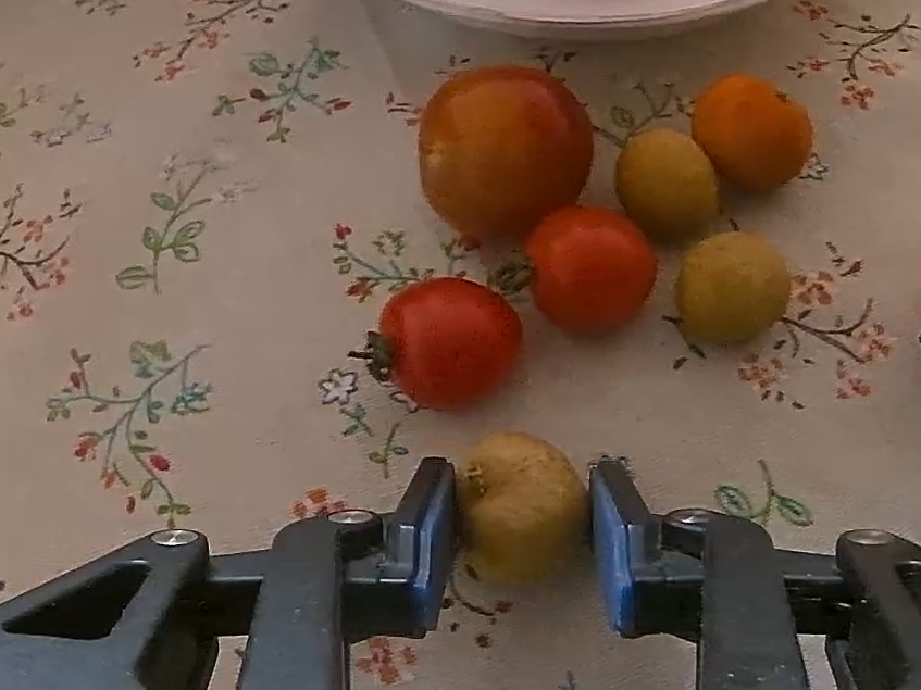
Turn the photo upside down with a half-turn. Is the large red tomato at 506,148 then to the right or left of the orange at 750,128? right
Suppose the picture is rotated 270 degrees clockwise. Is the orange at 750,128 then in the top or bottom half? top
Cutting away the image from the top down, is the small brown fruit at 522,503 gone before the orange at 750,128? no
